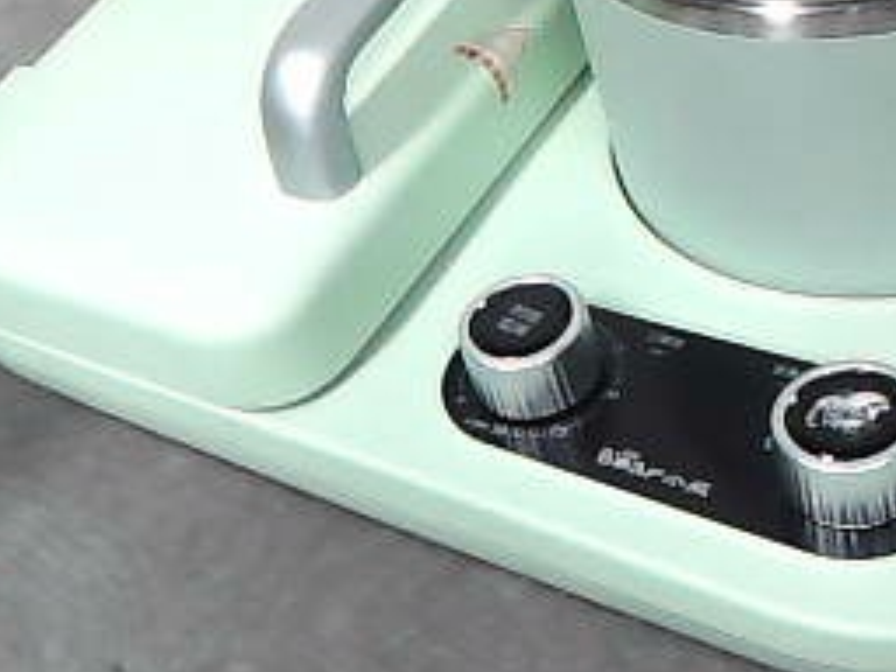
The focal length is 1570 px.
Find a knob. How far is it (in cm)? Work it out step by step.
Location: (533, 358)
Edge pixels: (501, 289), (562, 411)
Size in the image = √((562 - 501)² + (411 - 289)²) = 136 px
Physical size ≈ 3.5 cm
Distance = focal length · physical size / size in the image = 1570 · 3.5 / 136 = 40.4 cm
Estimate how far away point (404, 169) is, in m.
0.428
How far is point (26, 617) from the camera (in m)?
0.485
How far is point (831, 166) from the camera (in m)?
0.358
